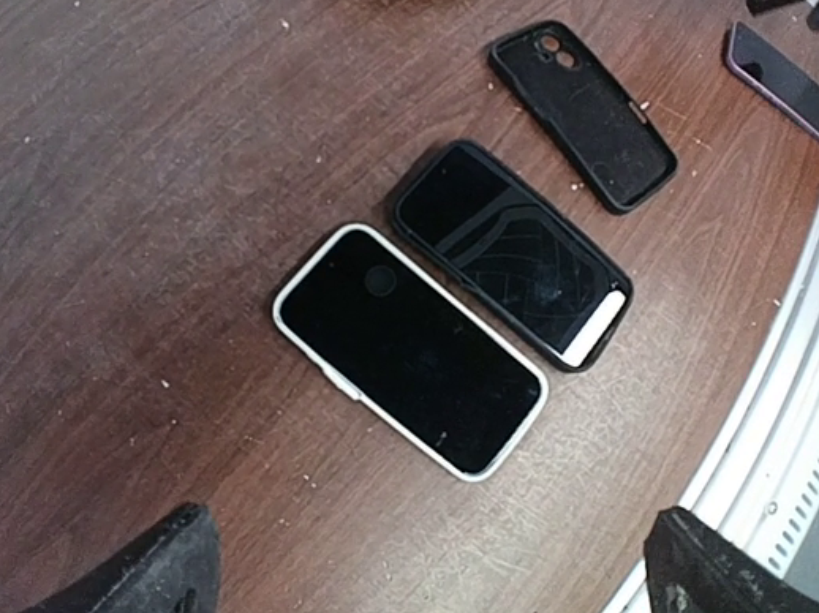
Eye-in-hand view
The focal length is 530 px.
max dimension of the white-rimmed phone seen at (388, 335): 152 millimetres
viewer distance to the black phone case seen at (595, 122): 356 millimetres
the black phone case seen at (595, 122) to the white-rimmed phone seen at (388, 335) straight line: 210 millimetres
